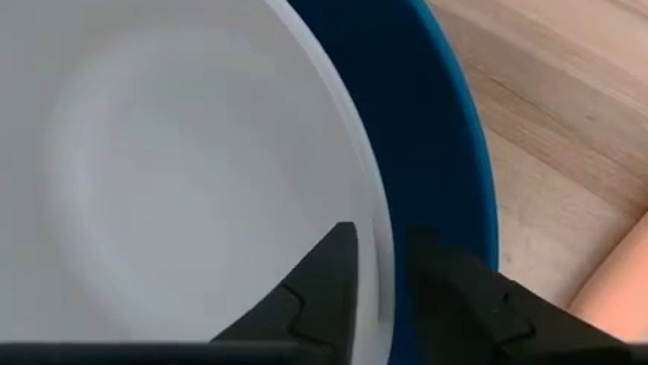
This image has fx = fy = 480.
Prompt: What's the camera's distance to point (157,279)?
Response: 18.9 cm.

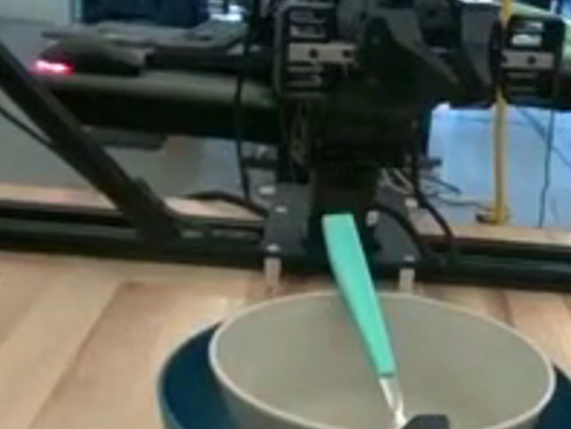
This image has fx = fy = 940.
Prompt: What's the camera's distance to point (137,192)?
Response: 79.5 cm.

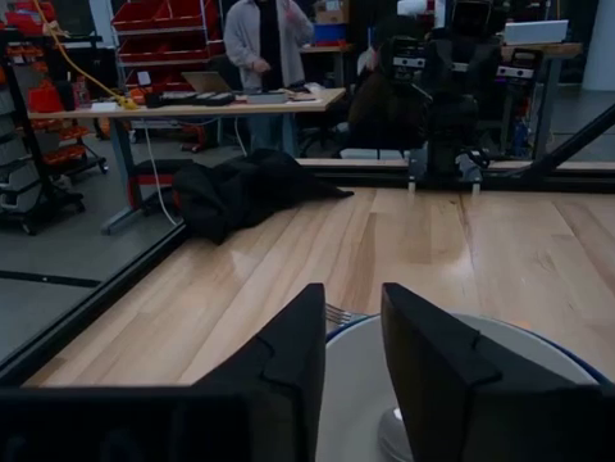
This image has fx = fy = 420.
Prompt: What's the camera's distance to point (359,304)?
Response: 43.5 cm.

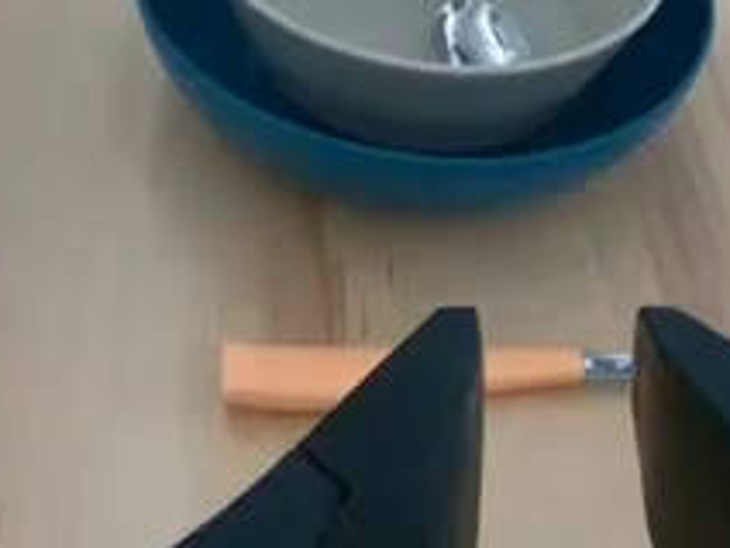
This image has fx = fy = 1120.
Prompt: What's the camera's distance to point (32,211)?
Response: 38.4 cm.

